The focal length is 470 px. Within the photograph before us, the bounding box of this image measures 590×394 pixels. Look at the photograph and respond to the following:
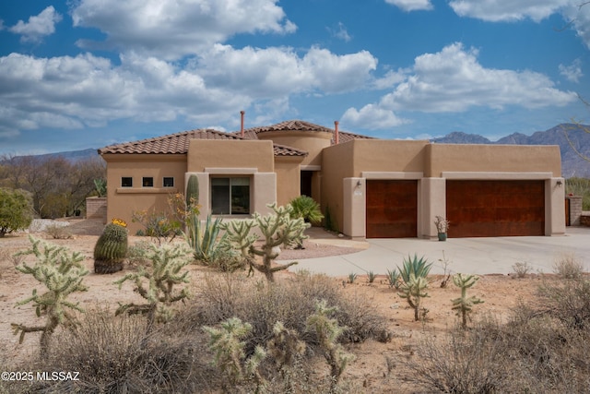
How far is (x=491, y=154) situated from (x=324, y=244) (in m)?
9.08

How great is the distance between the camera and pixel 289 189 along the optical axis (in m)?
21.7

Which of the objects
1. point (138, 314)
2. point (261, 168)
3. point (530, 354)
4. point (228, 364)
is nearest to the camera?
point (228, 364)

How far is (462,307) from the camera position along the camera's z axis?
22.0 ft

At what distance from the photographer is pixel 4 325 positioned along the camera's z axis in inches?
278

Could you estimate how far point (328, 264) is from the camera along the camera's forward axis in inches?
525

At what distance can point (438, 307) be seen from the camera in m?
8.16

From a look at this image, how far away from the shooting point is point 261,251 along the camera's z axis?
812cm

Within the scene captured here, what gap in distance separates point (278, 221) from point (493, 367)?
13.9ft

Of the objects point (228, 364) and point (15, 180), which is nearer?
point (228, 364)

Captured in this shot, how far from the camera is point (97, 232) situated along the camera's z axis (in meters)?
21.4

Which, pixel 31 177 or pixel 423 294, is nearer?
pixel 423 294

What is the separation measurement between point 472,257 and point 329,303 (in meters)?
9.56

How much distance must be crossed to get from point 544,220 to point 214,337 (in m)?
21.4

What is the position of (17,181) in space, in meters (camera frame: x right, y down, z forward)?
(-21.15, -1.20, 35.78)

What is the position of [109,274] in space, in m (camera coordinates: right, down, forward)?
(-4.33, 1.80, 10.91)

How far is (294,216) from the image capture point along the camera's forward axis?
20.0 metres

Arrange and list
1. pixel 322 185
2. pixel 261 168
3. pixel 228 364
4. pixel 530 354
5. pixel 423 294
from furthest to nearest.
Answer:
1. pixel 322 185
2. pixel 261 168
3. pixel 423 294
4. pixel 530 354
5. pixel 228 364

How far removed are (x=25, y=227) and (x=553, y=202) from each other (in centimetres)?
2316

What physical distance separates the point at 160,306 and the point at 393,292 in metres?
5.17

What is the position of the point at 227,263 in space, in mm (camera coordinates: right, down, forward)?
(-1663, 1629, 11500)

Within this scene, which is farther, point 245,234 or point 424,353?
point 245,234

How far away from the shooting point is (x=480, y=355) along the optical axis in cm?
468
